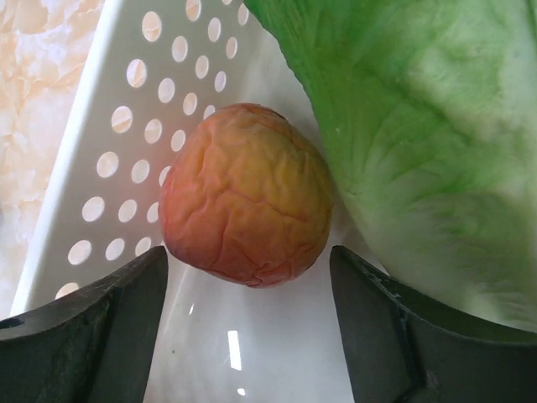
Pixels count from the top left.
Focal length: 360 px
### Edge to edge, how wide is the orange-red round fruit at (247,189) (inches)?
about 2.3 inches

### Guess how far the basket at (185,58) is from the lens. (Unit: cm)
about 12.9 centimetres

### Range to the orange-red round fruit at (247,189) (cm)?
about 11.3 centimetres

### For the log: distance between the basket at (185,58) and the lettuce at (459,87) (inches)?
about 3.8 inches

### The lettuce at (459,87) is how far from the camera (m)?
about 0.063 metres

